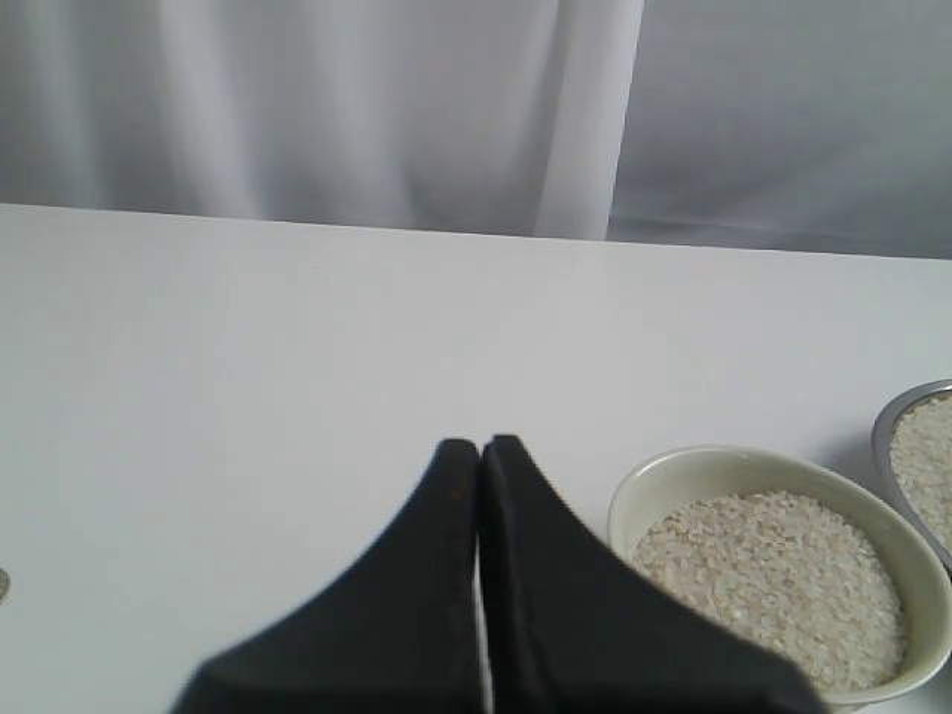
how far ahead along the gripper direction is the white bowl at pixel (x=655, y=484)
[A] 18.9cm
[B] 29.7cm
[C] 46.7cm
[A] 18.9cm
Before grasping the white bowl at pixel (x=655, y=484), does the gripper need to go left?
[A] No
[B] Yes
[A] No
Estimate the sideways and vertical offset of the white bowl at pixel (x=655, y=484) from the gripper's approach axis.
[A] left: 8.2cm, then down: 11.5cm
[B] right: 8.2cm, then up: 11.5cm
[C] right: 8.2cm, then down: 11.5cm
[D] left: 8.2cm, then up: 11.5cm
[C] right: 8.2cm, then down: 11.5cm
